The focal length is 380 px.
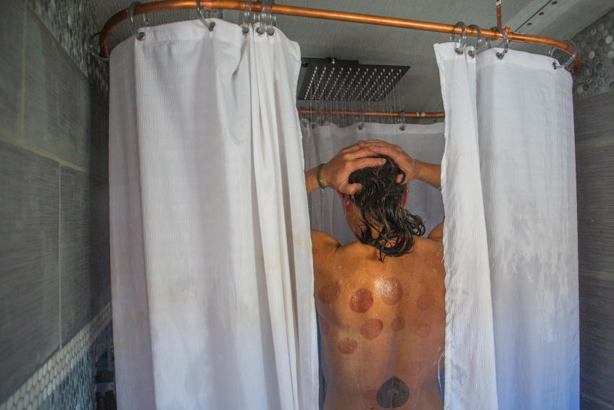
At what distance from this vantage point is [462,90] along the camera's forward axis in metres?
0.91

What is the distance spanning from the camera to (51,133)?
727 mm

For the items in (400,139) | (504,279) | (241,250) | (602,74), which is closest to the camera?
(241,250)

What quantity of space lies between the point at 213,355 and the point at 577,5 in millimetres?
1410

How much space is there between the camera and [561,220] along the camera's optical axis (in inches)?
40.4

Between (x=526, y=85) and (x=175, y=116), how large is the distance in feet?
2.93

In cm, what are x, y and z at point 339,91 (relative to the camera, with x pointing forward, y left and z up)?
(149, -13, 45)

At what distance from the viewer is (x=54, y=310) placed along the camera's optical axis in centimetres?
73

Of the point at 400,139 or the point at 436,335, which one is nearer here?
the point at 436,335

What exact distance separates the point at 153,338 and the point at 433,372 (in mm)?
782

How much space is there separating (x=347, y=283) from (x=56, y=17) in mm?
892

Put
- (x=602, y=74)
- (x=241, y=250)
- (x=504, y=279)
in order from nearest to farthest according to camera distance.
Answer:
(x=241, y=250) → (x=504, y=279) → (x=602, y=74)

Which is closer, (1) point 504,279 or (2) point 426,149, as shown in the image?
(1) point 504,279

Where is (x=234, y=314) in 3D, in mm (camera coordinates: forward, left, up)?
(784, 149, -224)

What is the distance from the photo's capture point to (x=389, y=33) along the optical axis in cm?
126

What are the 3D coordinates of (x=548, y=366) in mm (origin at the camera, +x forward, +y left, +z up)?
(1013, -646, -430)

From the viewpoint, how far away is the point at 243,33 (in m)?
0.82

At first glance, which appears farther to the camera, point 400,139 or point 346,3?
point 400,139

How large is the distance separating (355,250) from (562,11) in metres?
0.99

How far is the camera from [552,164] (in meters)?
1.01

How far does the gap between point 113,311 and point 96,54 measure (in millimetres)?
635

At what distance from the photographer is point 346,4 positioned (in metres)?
1.14

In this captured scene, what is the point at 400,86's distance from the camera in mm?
1674
